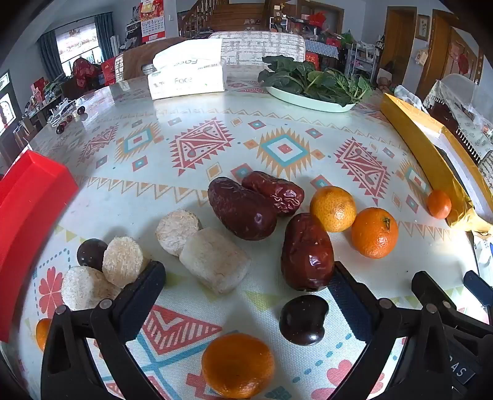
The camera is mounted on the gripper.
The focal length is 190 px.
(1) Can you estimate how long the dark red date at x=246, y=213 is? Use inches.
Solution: My estimate is 1.9in.
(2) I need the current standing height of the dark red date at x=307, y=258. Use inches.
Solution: Its top is 1.1in up.
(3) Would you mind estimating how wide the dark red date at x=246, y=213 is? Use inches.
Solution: 1.1in
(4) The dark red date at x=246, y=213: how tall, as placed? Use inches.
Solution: It stands 1.2in high.
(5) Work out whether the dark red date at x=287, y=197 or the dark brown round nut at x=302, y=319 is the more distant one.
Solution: Farther: the dark red date
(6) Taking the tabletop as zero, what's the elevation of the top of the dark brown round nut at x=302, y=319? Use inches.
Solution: It reaches 0.9in.
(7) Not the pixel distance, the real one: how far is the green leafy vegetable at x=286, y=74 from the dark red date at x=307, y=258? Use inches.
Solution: About 11.1in.
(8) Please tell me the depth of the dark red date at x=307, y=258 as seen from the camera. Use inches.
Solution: Approximately 3.6in.
